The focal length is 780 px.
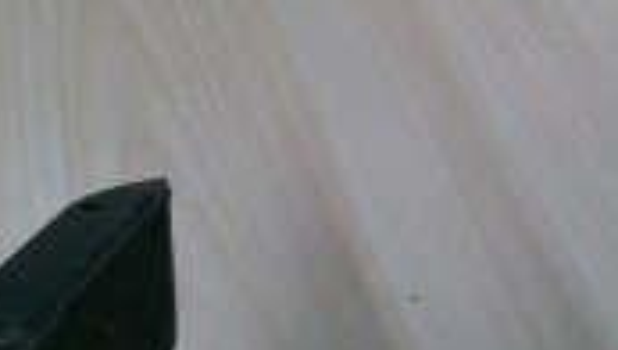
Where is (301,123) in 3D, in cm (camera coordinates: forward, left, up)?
(16.0, 0.1, 1.1)

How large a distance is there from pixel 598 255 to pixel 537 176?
19 mm

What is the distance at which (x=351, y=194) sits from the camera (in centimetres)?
15.1

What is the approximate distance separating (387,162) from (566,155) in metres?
0.035

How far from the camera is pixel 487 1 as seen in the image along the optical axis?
6.54 inches

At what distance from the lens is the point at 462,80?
158mm

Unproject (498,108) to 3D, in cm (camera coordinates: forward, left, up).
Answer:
(15.4, -3.8, 1.3)

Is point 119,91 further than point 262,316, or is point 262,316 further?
point 119,91

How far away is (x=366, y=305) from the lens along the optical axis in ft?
0.459

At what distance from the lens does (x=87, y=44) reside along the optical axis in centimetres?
18.0

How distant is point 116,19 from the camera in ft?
0.597

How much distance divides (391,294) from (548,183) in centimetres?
3.7

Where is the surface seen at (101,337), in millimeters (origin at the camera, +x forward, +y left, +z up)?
(78, 20, -16)

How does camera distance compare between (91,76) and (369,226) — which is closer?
(369,226)

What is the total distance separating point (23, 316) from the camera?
0.226 feet

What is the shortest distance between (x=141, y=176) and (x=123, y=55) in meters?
0.032

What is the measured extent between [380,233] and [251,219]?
0.083 ft

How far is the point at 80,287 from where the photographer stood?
0.074 metres

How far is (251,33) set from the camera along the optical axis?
0.173m

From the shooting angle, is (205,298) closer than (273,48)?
Yes
